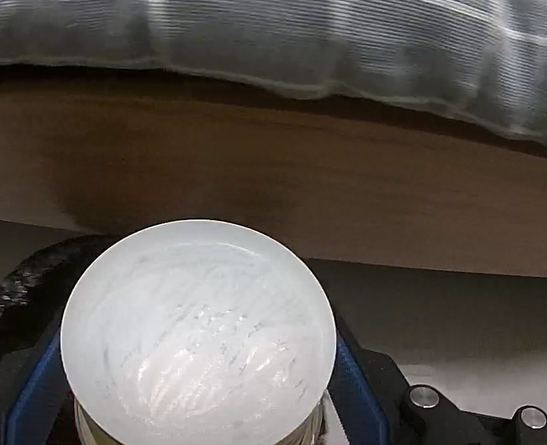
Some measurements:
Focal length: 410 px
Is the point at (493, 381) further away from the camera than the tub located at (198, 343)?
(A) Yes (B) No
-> (A)
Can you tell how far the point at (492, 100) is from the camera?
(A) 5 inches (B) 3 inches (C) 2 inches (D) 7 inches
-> (A)
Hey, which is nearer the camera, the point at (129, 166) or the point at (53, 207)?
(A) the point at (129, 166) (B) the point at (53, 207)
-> (A)
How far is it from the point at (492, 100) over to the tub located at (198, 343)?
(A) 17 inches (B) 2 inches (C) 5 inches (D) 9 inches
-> (C)
